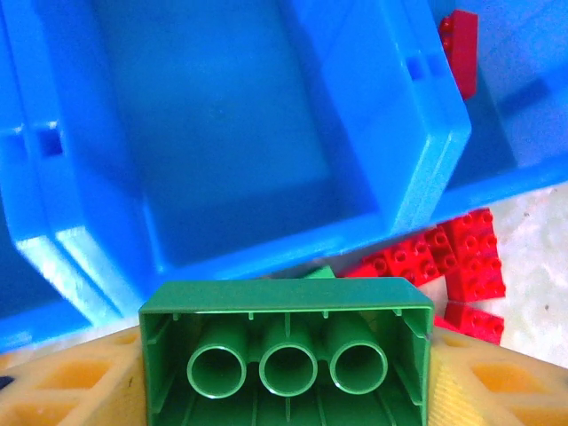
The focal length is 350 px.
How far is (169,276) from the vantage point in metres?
0.169

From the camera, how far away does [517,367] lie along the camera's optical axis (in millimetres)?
68

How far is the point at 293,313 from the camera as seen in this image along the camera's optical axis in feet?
0.266

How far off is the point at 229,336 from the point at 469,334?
0.211 m

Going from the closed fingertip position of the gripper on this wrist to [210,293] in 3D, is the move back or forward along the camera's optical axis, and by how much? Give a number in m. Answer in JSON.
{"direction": "back", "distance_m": 0.019}

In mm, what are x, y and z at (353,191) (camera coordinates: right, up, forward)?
(43, 13, 218)

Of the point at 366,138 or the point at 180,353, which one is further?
the point at 366,138

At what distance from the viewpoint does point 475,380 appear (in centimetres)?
6.5

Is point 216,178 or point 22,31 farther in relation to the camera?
point 216,178

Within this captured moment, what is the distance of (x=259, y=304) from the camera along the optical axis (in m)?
0.072

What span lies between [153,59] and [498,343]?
303 millimetres

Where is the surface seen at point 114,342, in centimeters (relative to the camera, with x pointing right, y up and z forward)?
(-3.8, -2.9, 7.8)

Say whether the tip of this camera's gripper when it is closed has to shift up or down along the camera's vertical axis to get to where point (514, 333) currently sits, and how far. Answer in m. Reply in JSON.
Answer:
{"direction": "down", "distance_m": 0.060}

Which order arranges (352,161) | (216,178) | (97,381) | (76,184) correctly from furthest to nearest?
(216,178), (352,161), (76,184), (97,381)

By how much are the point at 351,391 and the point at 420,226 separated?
0.456 ft

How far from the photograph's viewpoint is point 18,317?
155 mm

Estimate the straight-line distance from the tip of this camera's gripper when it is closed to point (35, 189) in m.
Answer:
0.092

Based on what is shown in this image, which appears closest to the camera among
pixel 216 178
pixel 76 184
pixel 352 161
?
pixel 76 184

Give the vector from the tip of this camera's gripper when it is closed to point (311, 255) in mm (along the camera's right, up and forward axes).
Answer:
(14, 7, 92)

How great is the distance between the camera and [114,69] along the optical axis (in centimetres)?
23.1

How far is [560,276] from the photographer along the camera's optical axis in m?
0.271

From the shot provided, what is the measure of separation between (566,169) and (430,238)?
0.308 ft

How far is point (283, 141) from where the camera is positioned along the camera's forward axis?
0.245m

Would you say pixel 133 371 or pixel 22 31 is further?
pixel 22 31

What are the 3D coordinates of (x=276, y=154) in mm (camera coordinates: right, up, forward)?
(-5, 40, 243)

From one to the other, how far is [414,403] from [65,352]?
0.075 meters

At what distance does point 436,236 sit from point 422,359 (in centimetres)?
17.7
